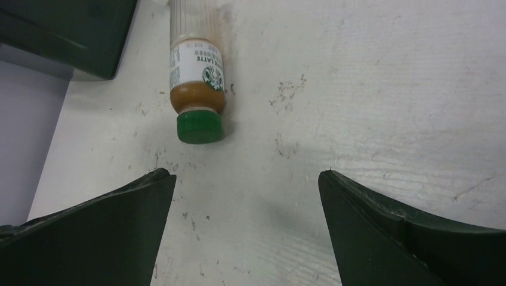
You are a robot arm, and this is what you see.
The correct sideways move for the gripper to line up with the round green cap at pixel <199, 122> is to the left.
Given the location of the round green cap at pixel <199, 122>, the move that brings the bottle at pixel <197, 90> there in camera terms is 0.3 centimetres right, 2.8 centimetres down and 0.5 centimetres back.
